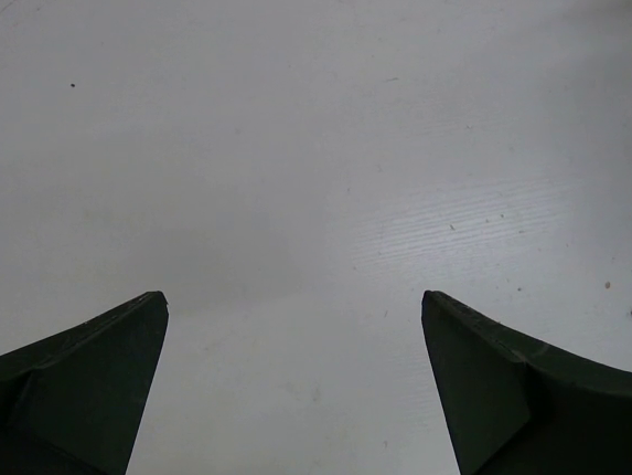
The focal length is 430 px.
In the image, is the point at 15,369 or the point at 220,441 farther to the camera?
the point at 220,441

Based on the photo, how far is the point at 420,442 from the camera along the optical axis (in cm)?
32.5

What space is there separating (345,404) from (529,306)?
0.549 ft

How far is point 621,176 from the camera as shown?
0.369 meters

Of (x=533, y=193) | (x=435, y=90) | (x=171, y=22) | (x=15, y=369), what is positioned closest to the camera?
(x=15, y=369)

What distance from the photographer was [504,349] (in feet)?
0.296

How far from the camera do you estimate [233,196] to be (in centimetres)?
38.0

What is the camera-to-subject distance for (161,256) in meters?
0.370

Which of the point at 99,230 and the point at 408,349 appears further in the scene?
the point at 99,230

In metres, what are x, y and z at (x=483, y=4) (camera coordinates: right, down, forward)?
(0.158, -0.220, 0.416)

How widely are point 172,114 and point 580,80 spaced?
0.372 m

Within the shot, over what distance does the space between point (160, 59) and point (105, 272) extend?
0.692ft

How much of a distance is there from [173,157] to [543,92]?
0.337 metres

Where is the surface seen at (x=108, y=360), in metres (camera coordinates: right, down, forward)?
(-0.053, 0.031, 0.107)

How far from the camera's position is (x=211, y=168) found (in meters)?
0.388

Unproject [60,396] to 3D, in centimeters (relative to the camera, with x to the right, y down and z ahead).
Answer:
(-5.3, 3.3, 8.6)

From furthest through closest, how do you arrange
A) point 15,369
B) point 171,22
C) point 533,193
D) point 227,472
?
point 171,22
point 533,193
point 227,472
point 15,369

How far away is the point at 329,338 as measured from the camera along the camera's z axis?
347 mm

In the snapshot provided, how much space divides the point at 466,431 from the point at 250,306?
0.264 metres

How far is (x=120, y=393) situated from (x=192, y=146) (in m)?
0.313

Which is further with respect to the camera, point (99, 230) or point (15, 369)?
point (99, 230)

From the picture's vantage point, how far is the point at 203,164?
1.277 feet

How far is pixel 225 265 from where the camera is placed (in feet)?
1.199
